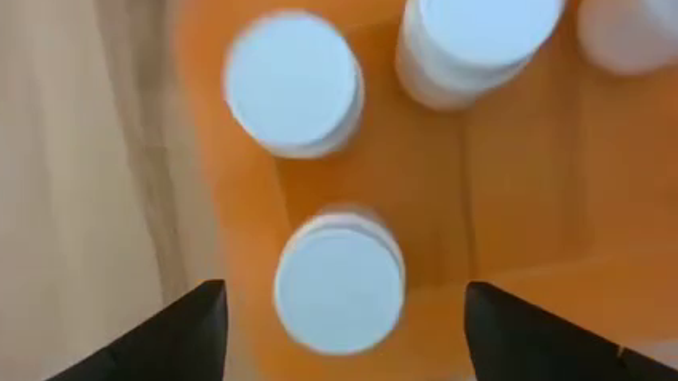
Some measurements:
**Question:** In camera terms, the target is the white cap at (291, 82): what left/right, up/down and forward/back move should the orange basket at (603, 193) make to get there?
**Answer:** 12.1 centimeters left, then 2.8 centimeters up, then 6.1 centimeters back

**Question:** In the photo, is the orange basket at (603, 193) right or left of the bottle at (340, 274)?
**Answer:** right

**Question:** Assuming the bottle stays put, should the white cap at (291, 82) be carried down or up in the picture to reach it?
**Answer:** down

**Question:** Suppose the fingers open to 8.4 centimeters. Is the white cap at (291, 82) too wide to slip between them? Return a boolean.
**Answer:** false

